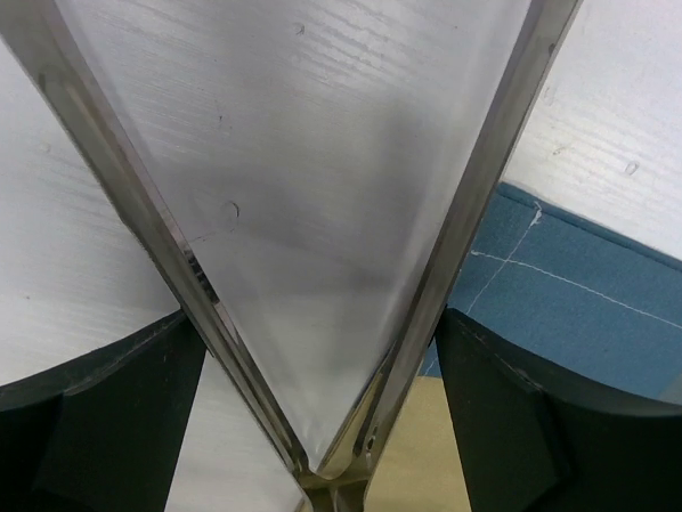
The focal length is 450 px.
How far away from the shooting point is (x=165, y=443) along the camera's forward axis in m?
0.115

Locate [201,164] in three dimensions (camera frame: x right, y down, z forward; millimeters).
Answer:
(-40, -26, 129)

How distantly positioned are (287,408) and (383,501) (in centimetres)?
8.0

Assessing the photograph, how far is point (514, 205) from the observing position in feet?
0.490

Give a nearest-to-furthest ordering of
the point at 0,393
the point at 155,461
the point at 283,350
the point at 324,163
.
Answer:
1. the point at 0,393
2. the point at 155,461
3. the point at 324,163
4. the point at 283,350

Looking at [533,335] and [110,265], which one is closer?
[110,265]

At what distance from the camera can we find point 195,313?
0.476 feet

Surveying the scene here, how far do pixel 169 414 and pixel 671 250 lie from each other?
187mm

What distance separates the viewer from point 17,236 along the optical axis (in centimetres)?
13.0

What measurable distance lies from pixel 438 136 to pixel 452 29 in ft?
0.096

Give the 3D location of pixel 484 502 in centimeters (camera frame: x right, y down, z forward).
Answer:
(3.4, 5.8, 10.3)

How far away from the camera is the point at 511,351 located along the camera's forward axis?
10.1cm

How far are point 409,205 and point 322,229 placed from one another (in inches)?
1.16

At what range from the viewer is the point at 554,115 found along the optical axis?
0.456 feet

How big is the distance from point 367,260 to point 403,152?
3.8 centimetres

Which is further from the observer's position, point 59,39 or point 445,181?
point 445,181

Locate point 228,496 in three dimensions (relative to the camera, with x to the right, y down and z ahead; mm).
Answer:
(-51, 109, 199)

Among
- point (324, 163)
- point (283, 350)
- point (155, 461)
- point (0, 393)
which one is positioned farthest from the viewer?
point (283, 350)

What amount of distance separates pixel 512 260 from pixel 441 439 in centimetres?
9.2

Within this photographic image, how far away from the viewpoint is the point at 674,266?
6.88 inches

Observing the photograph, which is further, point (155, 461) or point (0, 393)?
point (155, 461)

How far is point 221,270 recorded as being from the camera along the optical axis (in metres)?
0.146

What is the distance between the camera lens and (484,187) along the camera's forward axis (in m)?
0.145
